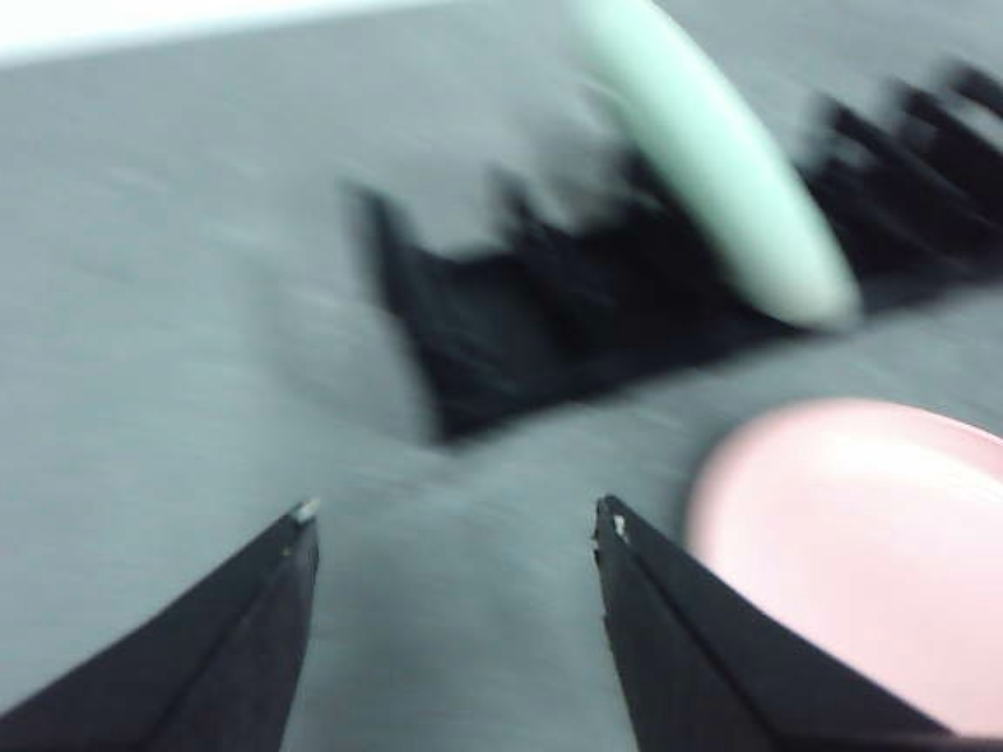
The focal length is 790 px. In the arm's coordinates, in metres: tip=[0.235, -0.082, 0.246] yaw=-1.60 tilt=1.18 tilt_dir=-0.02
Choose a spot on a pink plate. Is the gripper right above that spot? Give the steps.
Pink plate: at (864, 545)
Where the gripper would land: below the picture
Gap right in the picture ≈ 0.174 m
Gap up in the picture ≈ 0.126 m
Picture right, in the arm's axes = (cos(yaw), sin(yaw)) = (cos(-1.60), sin(-1.60)) = (-0.029, -1.000)
Picture up, in the arm's axes = (-sin(yaw), cos(yaw)) = (1.000, -0.029)
Move = gap right × picture right + gap up × picture up = 0.174 × (-0.029, -1.000) + 0.126 × (1.000, -0.029) = (0.121, -0.178) m
Target = tip + move = (0.235, -0.082) + (0.121, -0.178) = (0.356, -0.260) m
Distance to move = √(0.121² + (-0.178)²) = 0.215 m
Lined up (within 0.02 m)? 0.215 ≥ 0.02, so no
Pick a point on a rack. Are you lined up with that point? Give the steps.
Rack: at (585, 317)
Where the gripper would land: below the picture
Gap right in the picture ≈ 0.059 m
Gap up in the picture ≈ 0.232 m
Picture right, in the arm's axes = (cos(yaw), sin(yaw)) = (cos(-1.60), sin(-1.60)) = (-0.029, -1.000)
Picture up, in the arm's axes = (-sin(yaw), cos(yaw)) = (1.000, -0.029)
Move = gap right × picture right + gap up × picture up = 0.059 × (-0.029, -1.000) + 0.232 × (1.000, -0.029) = (0.230, -0.066) m
Target = tip + move = (0.235, -0.082) + (0.230, -0.066) = (0.465, -0.148) m
Distance to move = √(0.230² + (-0.066)²) = 0.239 m
Lined up (within 0.02 m)? 0.239 ≥ 0.02, so no
